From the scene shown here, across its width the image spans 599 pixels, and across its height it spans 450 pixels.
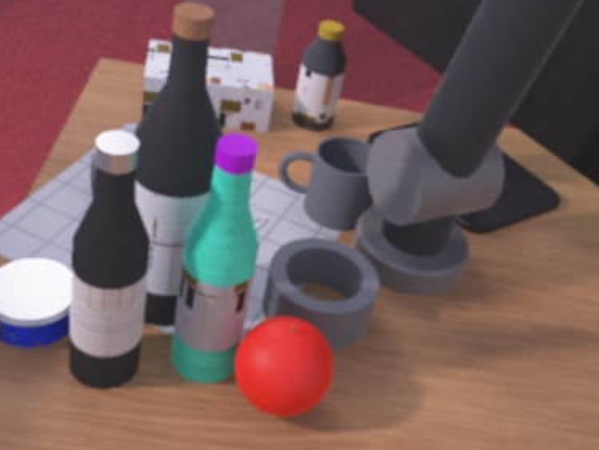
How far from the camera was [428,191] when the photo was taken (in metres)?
0.794

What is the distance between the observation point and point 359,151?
95.8 cm

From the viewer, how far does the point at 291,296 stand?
30.43 inches

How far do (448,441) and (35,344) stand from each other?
0.367m

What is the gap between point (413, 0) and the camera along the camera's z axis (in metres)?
1.068

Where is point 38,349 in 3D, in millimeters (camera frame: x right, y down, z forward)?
(-228, 108, 736)

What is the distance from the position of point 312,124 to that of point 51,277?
1.477 ft

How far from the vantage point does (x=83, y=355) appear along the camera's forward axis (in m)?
0.694

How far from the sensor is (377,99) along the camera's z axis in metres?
2.925

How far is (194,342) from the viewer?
71.0 centimetres

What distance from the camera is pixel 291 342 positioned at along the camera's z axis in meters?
0.689

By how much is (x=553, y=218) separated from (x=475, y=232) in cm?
12.3

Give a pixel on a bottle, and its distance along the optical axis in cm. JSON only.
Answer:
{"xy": [177, 158], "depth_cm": 66.7}

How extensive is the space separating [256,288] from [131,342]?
0.180 metres

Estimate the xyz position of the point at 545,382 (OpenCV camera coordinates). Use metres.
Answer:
(0.236, 0.150, 0.813)

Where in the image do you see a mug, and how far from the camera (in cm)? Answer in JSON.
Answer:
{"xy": [329, 186], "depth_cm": 91.0}
